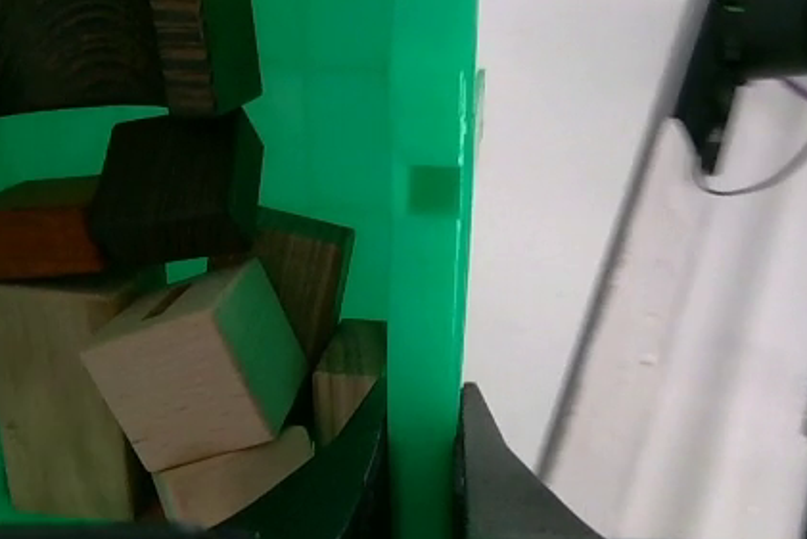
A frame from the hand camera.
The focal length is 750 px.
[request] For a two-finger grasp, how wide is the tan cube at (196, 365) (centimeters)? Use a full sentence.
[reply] The estimated width of the tan cube at (196, 365) is 4 cm.
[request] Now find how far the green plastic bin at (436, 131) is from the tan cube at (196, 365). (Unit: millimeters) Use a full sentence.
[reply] The direct distance between the tan cube at (196, 365) and the green plastic bin at (436, 131) works out to 86 mm.
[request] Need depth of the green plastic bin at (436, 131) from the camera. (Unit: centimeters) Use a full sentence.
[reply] The distance from the camera to the green plastic bin at (436, 131) is 9 cm.
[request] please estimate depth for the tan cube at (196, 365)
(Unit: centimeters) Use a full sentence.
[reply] From the lens, the tan cube at (196, 365) is about 15 cm away.
